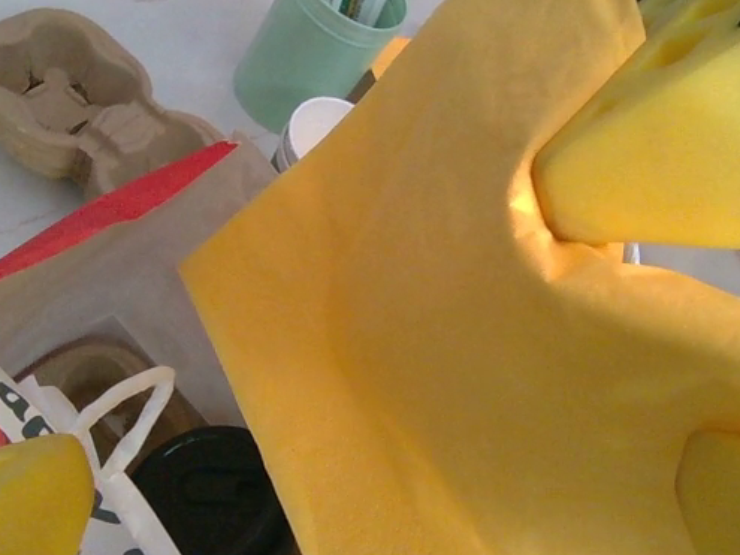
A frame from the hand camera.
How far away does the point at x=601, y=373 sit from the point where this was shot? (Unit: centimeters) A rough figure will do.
9 cm

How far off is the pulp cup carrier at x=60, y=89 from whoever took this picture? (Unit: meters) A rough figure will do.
0.43 m

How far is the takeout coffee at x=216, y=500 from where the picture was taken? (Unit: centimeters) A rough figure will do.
29 cm

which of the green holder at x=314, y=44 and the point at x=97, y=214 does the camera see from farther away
The green holder at x=314, y=44

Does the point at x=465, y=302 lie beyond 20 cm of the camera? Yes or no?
No

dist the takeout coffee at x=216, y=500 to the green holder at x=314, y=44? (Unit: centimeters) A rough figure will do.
36 cm

